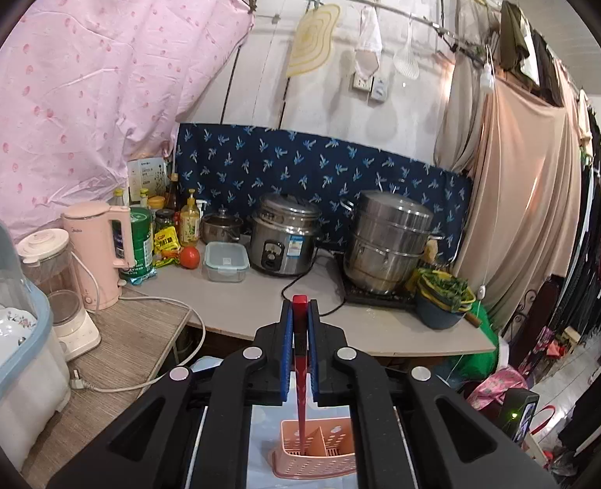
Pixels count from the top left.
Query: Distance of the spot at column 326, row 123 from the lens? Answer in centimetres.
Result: The depth is 102.1 cm.
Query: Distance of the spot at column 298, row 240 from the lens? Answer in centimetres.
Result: The depth is 80.7 cm.
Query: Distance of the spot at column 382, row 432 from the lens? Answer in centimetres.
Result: The depth is 4.0 cm.
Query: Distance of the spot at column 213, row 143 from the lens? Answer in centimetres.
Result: The depth is 95.3 cm.
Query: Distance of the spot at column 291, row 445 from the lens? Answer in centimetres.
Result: The depth is 28.0 cm.
